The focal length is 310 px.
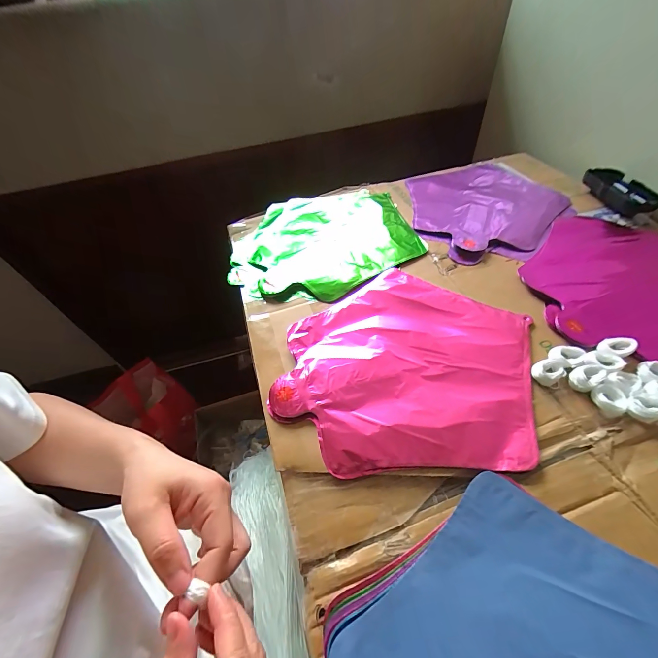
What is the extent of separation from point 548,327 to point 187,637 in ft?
1.258

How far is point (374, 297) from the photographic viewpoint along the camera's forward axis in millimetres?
369

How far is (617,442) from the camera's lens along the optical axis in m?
0.249

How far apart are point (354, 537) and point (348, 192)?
504 mm

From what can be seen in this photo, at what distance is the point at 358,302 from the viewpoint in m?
0.366

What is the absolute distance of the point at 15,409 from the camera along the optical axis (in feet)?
0.854

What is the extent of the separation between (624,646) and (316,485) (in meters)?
0.201

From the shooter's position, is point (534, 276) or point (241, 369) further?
point (241, 369)

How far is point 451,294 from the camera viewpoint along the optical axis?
362 millimetres

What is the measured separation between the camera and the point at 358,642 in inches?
7.45

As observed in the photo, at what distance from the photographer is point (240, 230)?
516 millimetres

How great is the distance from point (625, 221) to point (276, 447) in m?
0.573

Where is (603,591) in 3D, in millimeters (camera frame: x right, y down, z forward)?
(170, 163, 193)

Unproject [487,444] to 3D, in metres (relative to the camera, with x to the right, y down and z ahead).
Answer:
(0.128, 0.094, 0.252)

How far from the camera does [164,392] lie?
0.874 metres

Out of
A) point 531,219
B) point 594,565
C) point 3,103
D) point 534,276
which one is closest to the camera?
point 594,565

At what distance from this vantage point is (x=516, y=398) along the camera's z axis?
0.899 feet

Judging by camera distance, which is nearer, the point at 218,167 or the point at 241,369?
the point at 218,167

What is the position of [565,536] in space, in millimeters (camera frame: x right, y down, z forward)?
(159, 140, 209)

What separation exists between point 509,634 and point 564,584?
0.155 feet

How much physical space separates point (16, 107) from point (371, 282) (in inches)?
33.98

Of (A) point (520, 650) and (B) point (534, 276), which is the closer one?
(A) point (520, 650)

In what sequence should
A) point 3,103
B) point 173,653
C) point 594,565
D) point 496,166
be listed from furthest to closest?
point 3,103 > point 496,166 > point 594,565 > point 173,653
